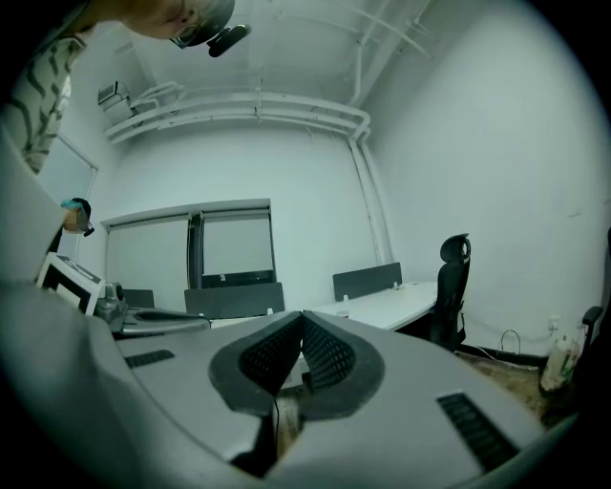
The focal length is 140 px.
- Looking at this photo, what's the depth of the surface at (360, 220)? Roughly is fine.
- 1.5 m
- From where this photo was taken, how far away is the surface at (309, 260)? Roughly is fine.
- 1.3 m
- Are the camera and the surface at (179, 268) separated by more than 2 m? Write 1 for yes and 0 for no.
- 0
